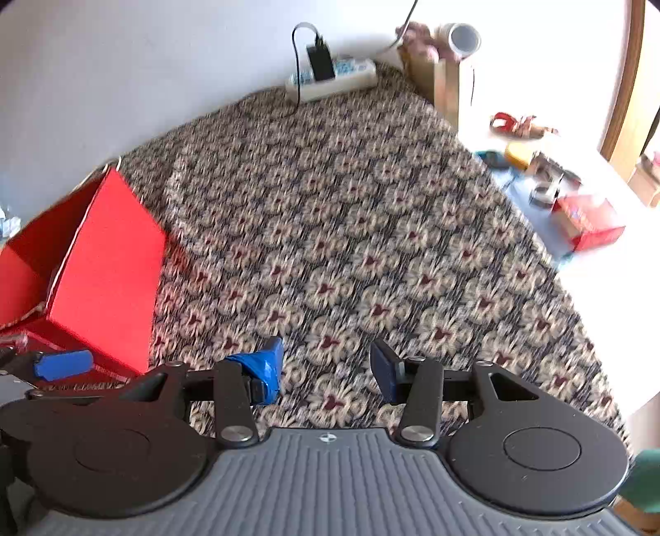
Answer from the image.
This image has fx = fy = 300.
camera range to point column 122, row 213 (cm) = 27
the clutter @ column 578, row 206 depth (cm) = 36
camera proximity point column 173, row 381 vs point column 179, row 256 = point column 173, row 381
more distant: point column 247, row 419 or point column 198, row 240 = point column 198, row 240
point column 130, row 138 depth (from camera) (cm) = 57
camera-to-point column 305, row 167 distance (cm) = 38
